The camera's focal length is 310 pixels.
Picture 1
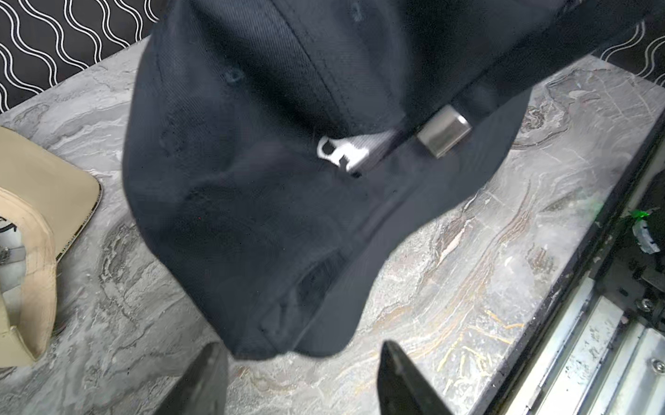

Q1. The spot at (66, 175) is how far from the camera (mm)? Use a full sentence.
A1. The distance from the camera to the spot at (66, 175) is 370 mm.

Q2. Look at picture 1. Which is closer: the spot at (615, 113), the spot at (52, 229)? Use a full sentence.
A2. Between the spot at (615, 113) and the spot at (52, 229), the lens is nearest to the spot at (52, 229).

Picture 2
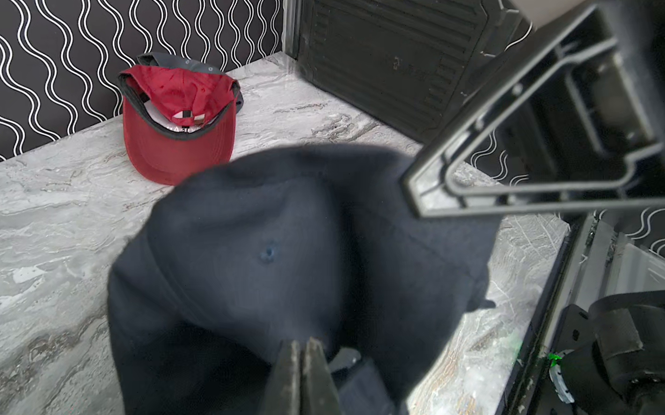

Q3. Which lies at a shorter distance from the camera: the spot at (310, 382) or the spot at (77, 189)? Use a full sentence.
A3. Between the spot at (310, 382) and the spot at (77, 189), the one that comes first in depth is the spot at (310, 382).

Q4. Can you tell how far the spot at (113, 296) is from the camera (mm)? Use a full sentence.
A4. The photo places the spot at (113, 296) at a depth of 140 mm.

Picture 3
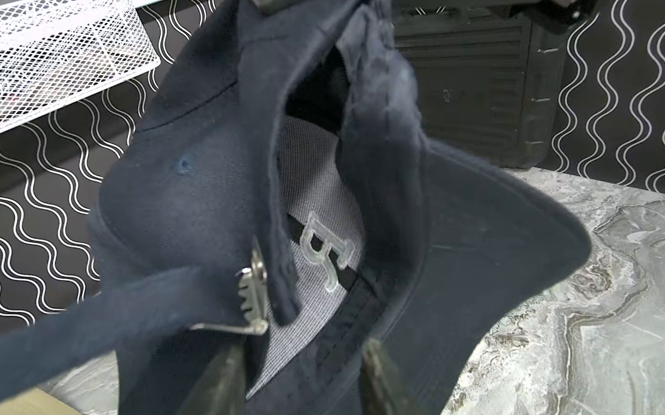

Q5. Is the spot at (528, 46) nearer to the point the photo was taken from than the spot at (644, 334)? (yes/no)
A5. no

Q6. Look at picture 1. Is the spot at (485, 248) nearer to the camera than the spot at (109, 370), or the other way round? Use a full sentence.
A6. Of the spot at (485, 248) and the spot at (109, 370), the one nearer the lens is the spot at (109, 370).

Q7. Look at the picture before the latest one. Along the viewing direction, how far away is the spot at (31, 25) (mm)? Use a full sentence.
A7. The spot at (31, 25) appears at a camera distance of 393 mm.

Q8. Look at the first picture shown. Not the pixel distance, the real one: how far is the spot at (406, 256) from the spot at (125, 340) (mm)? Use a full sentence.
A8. The real-world distance between the spot at (406, 256) and the spot at (125, 340) is approximately 312 mm.

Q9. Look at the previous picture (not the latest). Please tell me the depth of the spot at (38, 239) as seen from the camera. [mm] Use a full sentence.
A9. From the lens, the spot at (38, 239) is about 383 mm away.

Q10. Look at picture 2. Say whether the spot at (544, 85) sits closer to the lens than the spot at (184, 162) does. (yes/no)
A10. yes

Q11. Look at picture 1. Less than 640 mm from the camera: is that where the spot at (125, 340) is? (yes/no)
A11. yes

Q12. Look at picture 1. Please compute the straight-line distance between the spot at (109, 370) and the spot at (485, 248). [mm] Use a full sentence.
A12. A straight line from the spot at (109, 370) to the spot at (485, 248) would be 415 mm long.

